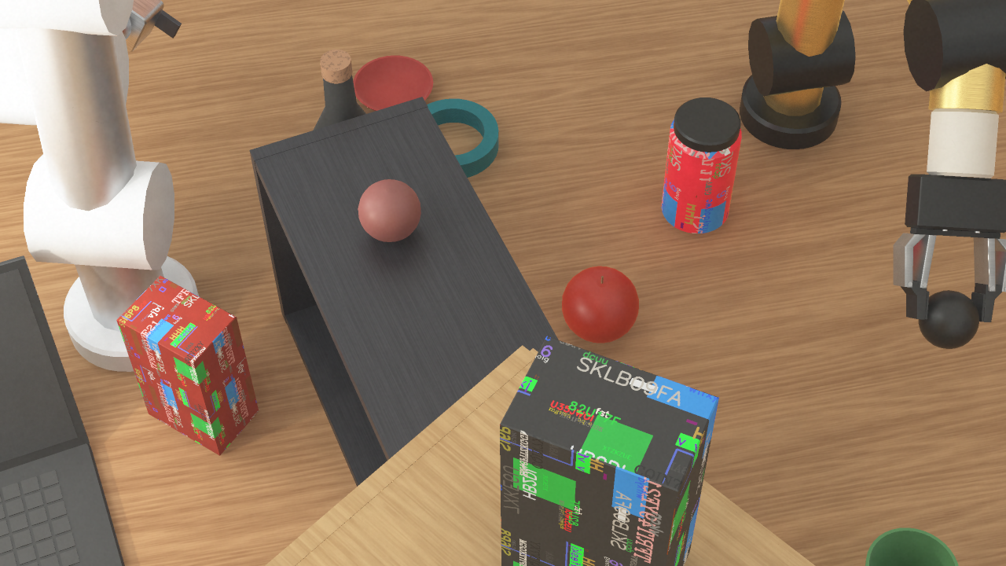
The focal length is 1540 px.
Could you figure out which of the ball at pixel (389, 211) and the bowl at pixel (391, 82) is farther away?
bowl

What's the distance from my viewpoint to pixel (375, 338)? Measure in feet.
4

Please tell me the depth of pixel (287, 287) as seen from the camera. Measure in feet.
5

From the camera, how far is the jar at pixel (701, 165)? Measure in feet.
5

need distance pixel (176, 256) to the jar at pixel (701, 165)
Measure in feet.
2

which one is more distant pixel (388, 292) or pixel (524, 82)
pixel (524, 82)

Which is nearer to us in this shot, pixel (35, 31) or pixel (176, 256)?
pixel (35, 31)

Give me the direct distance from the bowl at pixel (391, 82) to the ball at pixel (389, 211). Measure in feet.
2

